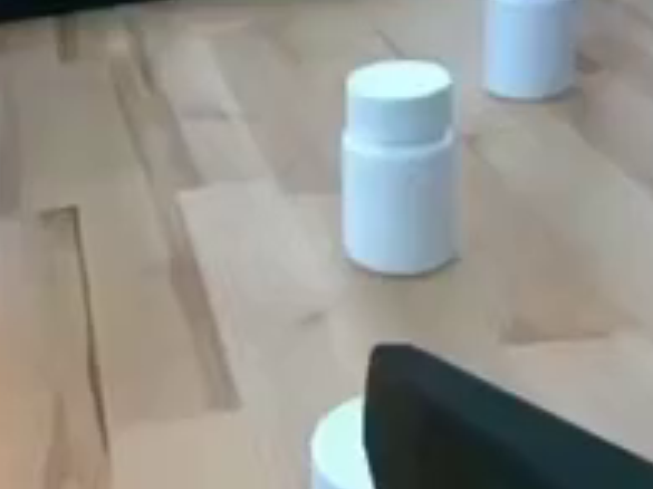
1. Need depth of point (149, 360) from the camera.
Approx. 352mm.
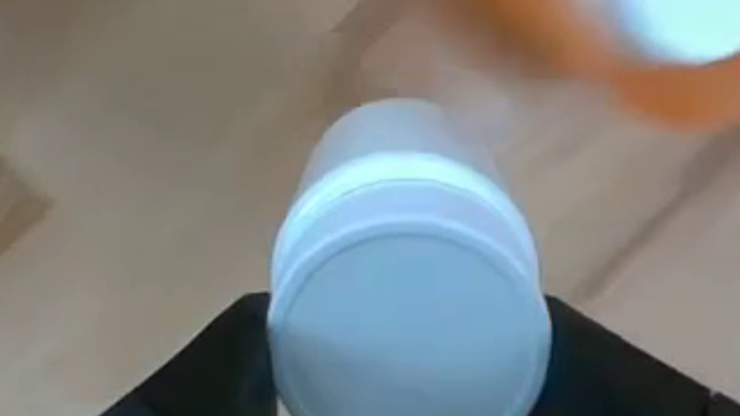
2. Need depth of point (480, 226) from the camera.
Approx. 94mm.
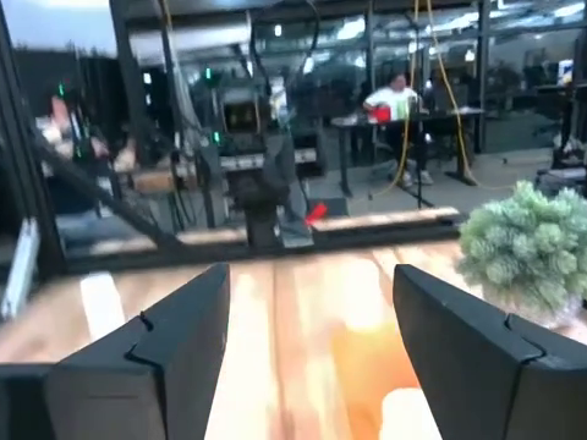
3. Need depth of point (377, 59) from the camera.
Approx. 3975mm.
